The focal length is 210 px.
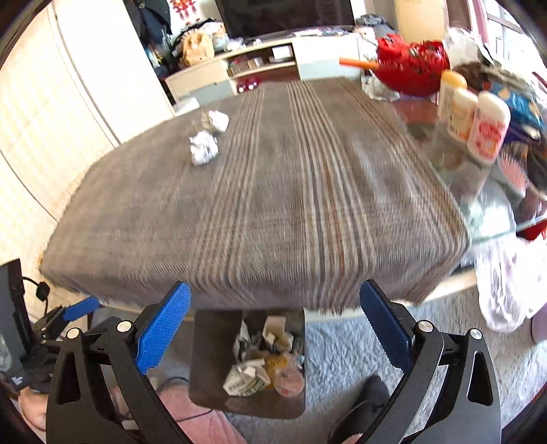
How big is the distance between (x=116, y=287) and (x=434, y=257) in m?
0.405

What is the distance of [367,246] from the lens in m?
0.170

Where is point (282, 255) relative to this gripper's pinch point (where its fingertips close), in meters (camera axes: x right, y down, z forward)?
(0.007, -0.009, 0.058)

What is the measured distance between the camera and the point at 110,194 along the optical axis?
1.210ft

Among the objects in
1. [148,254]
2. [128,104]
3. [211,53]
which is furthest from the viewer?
[211,53]

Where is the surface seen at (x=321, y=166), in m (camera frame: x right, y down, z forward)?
(0.059, -0.071, 0.244)

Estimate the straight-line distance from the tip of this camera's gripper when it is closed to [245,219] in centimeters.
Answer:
10.7

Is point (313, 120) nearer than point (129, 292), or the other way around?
point (129, 292)

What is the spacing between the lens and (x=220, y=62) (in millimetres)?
1143

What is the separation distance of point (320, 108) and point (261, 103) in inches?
6.00

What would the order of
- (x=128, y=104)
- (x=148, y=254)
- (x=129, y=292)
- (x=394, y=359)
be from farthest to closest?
1. (x=128, y=104)
2. (x=129, y=292)
3. (x=148, y=254)
4. (x=394, y=359)

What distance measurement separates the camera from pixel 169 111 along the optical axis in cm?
104.1

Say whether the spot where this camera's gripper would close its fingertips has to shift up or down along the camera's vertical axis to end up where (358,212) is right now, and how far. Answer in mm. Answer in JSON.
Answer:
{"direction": "up", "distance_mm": 48}

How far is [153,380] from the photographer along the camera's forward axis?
45.2 cm

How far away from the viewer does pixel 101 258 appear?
25.2 centimetres

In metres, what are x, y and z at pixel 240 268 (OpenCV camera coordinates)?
(-0.030, 0.040, 0.190)

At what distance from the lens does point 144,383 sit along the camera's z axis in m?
0.038

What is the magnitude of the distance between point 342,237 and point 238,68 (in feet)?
5.293

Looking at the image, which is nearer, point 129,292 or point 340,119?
point 129,292

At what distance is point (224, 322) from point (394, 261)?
1.181 ft

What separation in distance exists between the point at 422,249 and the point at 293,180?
0.520ft

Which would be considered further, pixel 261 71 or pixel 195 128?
pixel 261 71

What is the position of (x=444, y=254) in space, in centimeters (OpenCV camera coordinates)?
(16.3, 2.8, 14.9)

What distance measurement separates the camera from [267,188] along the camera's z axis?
0.243m

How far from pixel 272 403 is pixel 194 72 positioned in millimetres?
1813

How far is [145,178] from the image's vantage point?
0.348m

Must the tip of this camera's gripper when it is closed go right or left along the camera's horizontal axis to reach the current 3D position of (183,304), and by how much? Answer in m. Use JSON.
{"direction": "left", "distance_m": 0.049}
